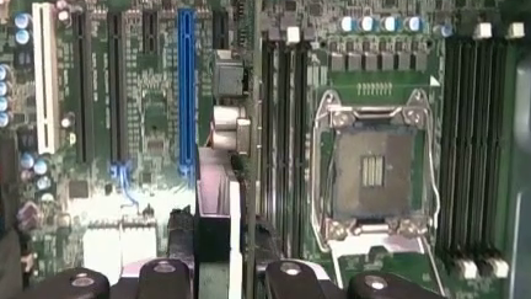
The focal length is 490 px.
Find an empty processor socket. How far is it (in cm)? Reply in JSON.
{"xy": [373, 167], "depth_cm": 30.2}
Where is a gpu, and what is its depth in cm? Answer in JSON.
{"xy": [214, 238], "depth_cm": 12.4}
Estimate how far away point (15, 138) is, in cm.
28.8
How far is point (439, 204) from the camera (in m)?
0.30
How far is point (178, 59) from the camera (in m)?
0.28
